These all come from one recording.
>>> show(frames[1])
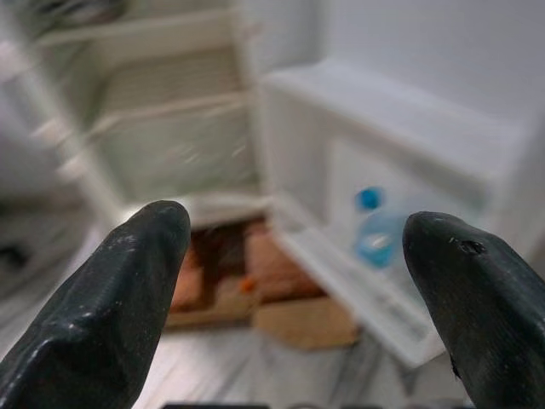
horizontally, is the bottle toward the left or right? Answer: Right
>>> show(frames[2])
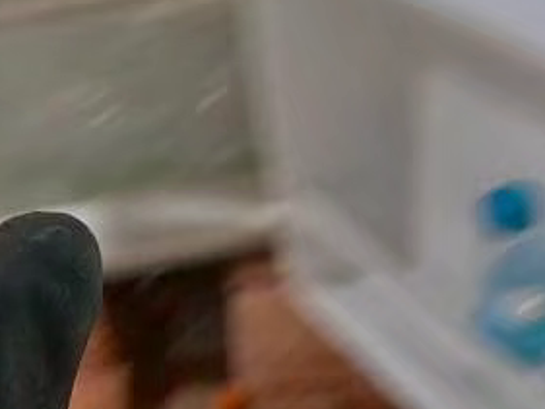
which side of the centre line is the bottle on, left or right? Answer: Right
